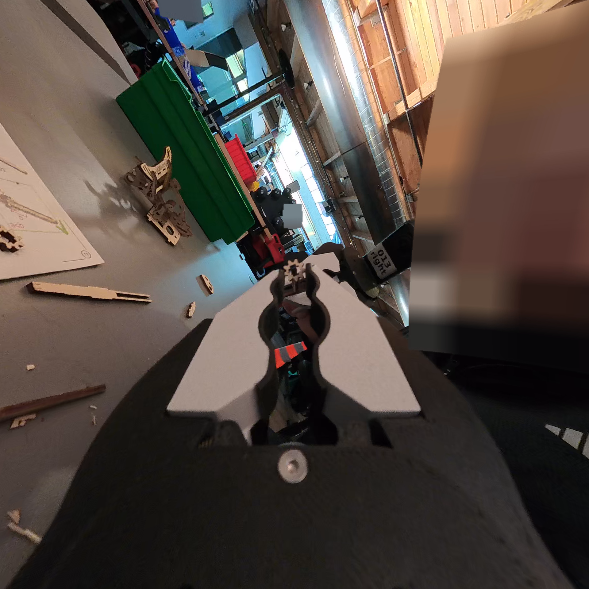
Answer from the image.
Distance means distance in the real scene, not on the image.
[INFO] the spot at (x=326, y=48)–the spot at (x=99, y=232) distance: 4954 mm
[INFO] nearest to cam (the spot at (x=40, y=520)|the spot at (x=99, y=232)): the spot at (x=40, y=520)
[INFO] dist the spot at (x=40, y=520) to the spot at (x=102, y=222): 205 mm
[INFO] the spot at (x=102, y=222) distance to camera: 216 mm
[INFO] distance camera to the spot at (x=72, y=109): 260 mm
[INFO] the spot at (x=383, y=222) depth (from camera): 4432 mm
